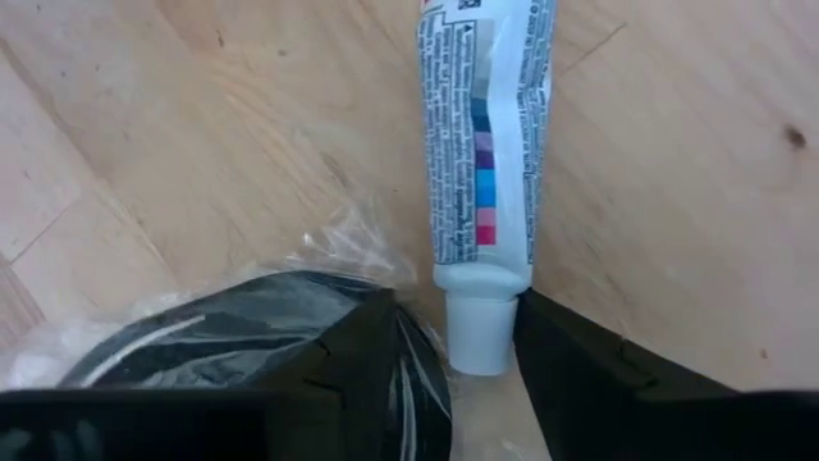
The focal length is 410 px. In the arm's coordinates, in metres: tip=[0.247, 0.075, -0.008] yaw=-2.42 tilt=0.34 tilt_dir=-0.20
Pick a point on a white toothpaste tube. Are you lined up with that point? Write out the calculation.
White toothpaste tube: at (484, 37)
Spot straight below the gripper: (451, 302)
Error right in the picture ~ 0.008 m
Error up in the picture ~ 0.058 m
Picture right, in the arm's axes = (cos(yaw), sin(yaw)) = (cos(-2.42), sin(-2.42)) = (-0.751, -0.661)
Picture up, in the arm's axes = (-sin(yaw), cos(yaw)) = (0.661, -0.751)
Move = error right * picture right + error up * picture up = 0.008 * (-0.751, -0.661) + 0.058 * (0.661, -0.751) = (0.032, -0.049) m
New position = tip + move = (0.247, 0.075) + (0.032, -0.049) = (0.279, 0.026) m
Length of the move = sqrt(0.032**2 + (-0.049)**2) = 0.059 m
Lined up (within 0.02 m)? 0.059 >= 0.02, so no
